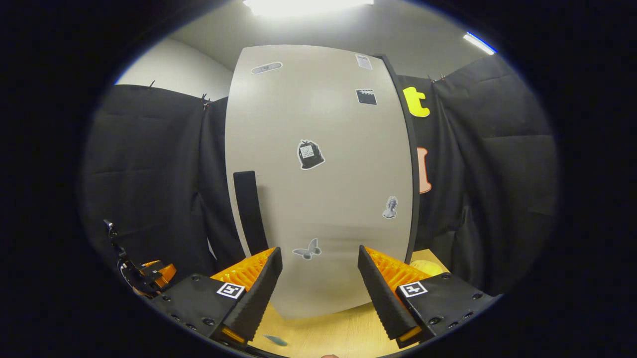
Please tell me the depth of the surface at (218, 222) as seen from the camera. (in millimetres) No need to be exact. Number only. 763
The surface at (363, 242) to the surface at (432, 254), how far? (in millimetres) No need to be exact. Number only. 683
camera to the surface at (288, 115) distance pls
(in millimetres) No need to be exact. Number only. 282
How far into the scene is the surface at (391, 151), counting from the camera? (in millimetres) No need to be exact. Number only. 292
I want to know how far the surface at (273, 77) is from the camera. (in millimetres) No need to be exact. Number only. 278
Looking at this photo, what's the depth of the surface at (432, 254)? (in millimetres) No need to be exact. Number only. 616
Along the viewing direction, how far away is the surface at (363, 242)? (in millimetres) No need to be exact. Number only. 304
